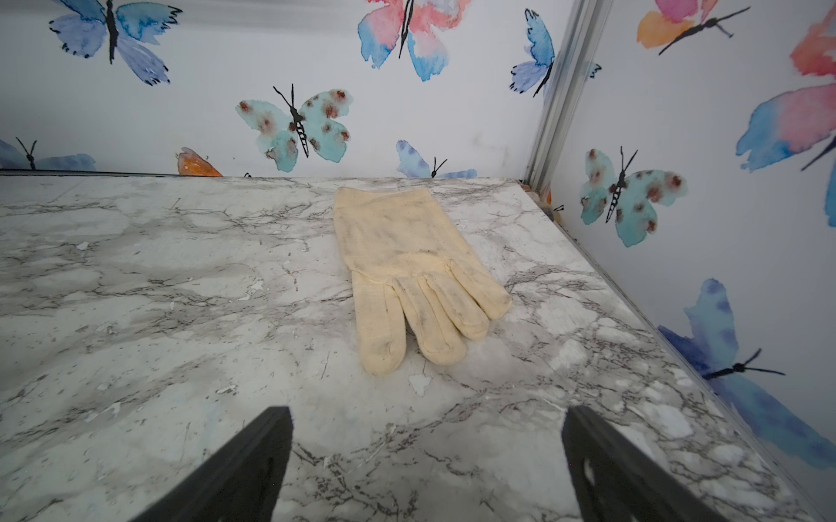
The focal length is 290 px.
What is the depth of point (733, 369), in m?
0.252
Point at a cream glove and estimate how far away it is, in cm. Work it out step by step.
Position in the image: (410, 259)
Endpoints: (352, 284), (478, 260)
Apparent span = sqrt((478 - 352)^2 + (284 - 260)^2) = 128 px
Physical span ≈ 12.0 cm
Distance from the camera = focal length * physical span / apparent span = 290 * 12.0 / 128 = 27.2 cm
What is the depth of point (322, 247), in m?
0.306
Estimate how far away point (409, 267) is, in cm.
27.2
